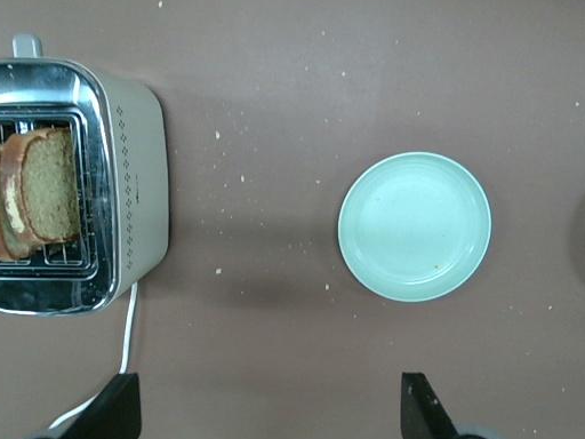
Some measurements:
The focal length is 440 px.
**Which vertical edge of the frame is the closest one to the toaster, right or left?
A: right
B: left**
B

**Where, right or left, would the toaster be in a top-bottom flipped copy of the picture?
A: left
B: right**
A

